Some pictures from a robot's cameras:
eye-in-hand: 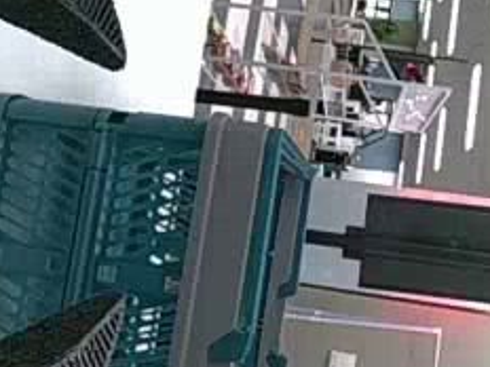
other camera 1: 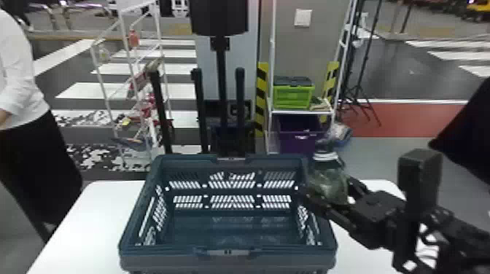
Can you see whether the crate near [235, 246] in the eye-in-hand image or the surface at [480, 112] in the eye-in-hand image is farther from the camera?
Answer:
The surface at [480, 112] in the eye-in-hand image.
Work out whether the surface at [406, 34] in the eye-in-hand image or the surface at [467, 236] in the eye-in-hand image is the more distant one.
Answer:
The surface at [406, 34] in the eye-in-hand image.
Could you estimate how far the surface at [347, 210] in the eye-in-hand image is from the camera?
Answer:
Roughly 233 centimetres.
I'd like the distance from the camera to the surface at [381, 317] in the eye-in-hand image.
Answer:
Roughly 221 centimetres.
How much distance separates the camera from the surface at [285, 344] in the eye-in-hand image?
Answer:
Roughly 229 centimetres.
